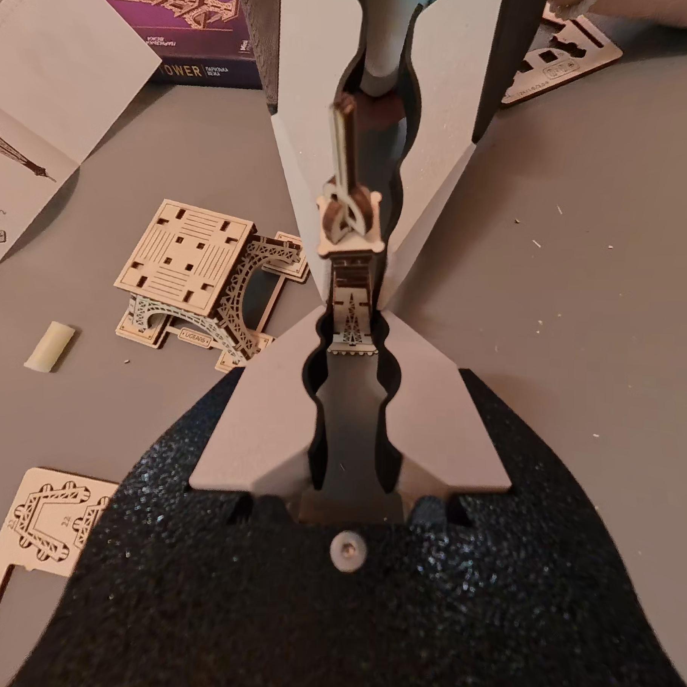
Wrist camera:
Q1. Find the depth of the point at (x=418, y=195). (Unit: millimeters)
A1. Somewhere near 105 millimeters.

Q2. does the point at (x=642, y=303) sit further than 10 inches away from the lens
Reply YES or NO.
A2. NO

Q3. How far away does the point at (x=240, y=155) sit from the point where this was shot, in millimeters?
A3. I'd say 196 millimeters.

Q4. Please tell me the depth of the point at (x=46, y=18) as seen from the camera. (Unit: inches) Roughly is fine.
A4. The depth is 7 inches.

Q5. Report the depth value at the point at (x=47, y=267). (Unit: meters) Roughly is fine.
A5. The depth is 0.18 meters.

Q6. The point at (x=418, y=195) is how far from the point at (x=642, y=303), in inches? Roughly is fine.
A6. Just about 6 inches.

